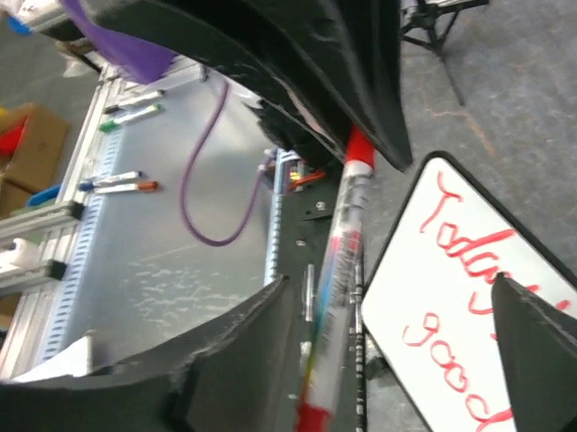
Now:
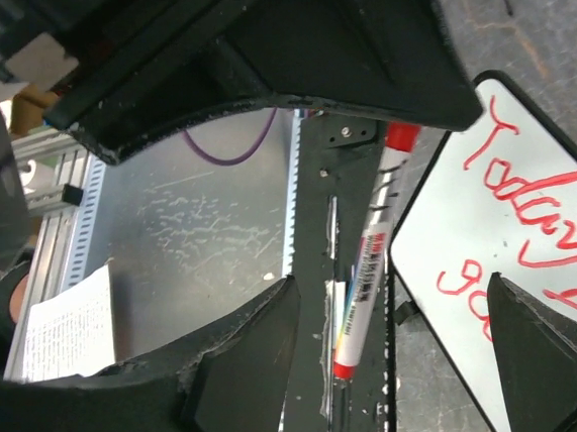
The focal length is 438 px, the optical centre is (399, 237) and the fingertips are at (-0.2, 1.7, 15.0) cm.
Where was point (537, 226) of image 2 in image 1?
[481, 278]
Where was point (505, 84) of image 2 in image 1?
[450, 161]
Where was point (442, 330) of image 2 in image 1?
[408, 381]
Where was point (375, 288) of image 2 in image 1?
[345, 333]
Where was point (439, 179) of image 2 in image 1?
[400, 242]
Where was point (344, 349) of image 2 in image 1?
[317, 388]
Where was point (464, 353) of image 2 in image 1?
[430, 401]
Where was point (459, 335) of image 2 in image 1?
[424, 384]
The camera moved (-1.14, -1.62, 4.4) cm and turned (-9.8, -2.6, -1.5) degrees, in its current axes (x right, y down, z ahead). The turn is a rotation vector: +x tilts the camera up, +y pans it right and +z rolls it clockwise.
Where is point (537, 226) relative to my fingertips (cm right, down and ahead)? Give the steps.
Match in image 1: (481, 278)
Lens distortion: small
With the camera's turn undone = (481, 278) rotated by (9.8, 2.6, 1.5) degrees = (502, 205)
Shift in x = 502 - 537 = -35 px
Pixels from centre = 502 - 399 = 103 px
Depth = (focal length * move right - pixels from centre * move ahead) / shift = (438 * (-1.14) - 103 * 4.4) / (-35) = (-499.32 - 453.2) / (-35) = -952.52 / (-35) = 27.2 cm
Right of the camera = (x - centre x) * depth / focal length = (537 - 399) * 27.2 / 438 = 8.6 cm
Down from the camera = (y - centre y) * depth / focal length = (226 - 237) * 27.2 / 438 = -0.7 cm
Offset = (right, down, depth) - fingertips = (8.6, -0.7, 27.2) - (-0.2, 1.7, 15.0) = (8.8, -2.4, 12.2) cm
Would closing now pinch that exact spot? no
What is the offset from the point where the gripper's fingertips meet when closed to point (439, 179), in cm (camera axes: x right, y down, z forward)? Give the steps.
Match in image 1: (400, 242)
Lens distortion: small
With the camera's turn undone = (400, 242) rotated by (9.8, 2.6, 1.5) degrees = (421, 167)
Shift in x = 421 - 439 = -18 px
Pixels from centre = 421 - 399 = 22 px
Depth = (focal length * move right - pixels from centre * move ahead) / shift = (438 * (-1.14) - 22 * 4.4) / (-18) = (-499.32 - 96.8) / (-18) = -596.12 / (-18) = 33.1 cm
Right of the camera = (x - centre x) * depth / focal length = (439 - 399) * 33.1 / 438 = 3.0 cm
Down from the camera = (y - centre y) * depth / focal length = (179 - 237) * 33.1 / 438 = -4.4 cm
Offset = (right, down, depth) - fingertips = (3.0, -4.4, 33.1) - (-0.2, 1.7, 15.0) = (3.2, -6.1, 18.1) cm
Would closing now pinch that exact spot? no
